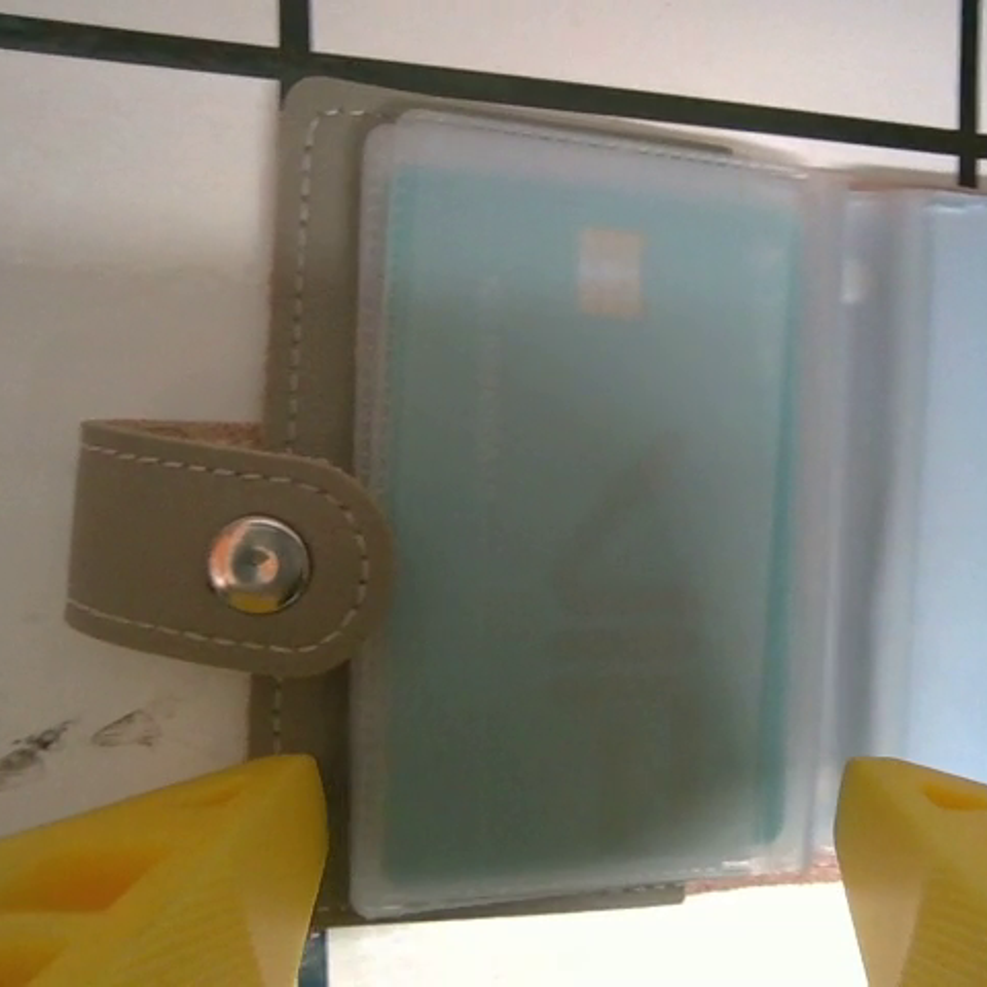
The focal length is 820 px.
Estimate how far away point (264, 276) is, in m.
0.100
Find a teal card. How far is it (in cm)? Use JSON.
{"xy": [574, 517], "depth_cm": 10.3}
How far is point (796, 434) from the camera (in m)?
0.109
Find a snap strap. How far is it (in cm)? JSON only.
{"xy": [227, 566], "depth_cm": 8.7}
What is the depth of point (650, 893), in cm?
10.8
